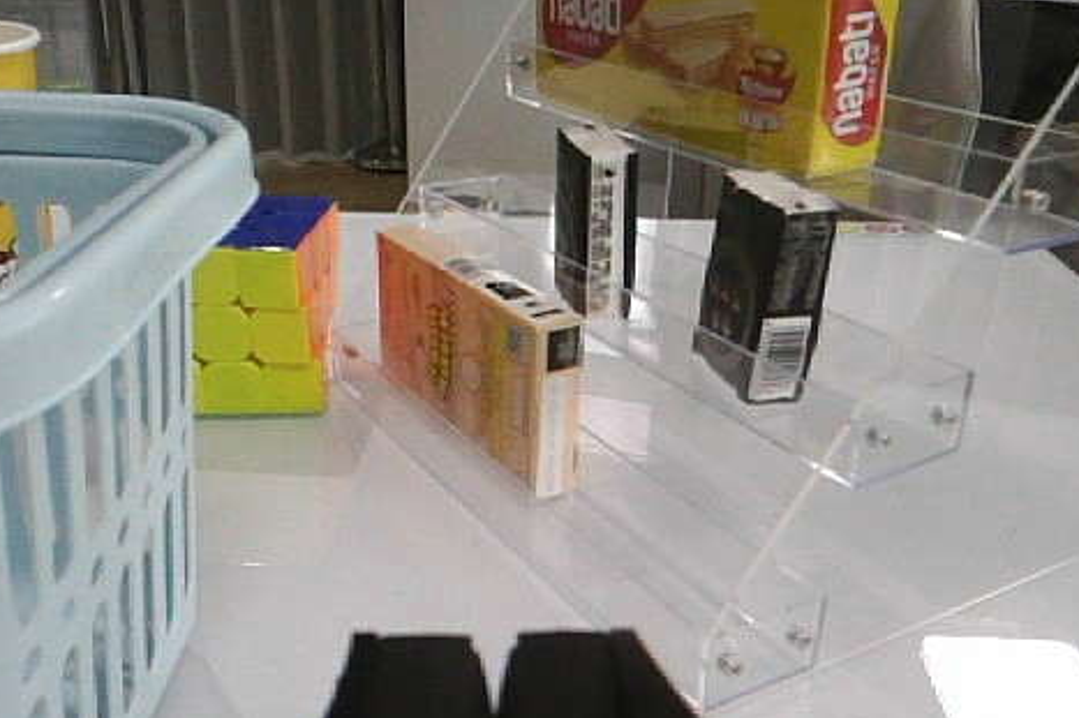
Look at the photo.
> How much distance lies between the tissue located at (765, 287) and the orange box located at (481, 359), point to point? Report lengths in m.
About 0.147 m
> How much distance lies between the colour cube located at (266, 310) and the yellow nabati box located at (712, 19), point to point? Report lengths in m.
About 0.242 m
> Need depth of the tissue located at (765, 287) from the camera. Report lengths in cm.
About 40.5 cm
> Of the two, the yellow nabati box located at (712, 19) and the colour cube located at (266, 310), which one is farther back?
The colour cube
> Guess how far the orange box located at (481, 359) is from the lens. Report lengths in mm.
About 511 mm
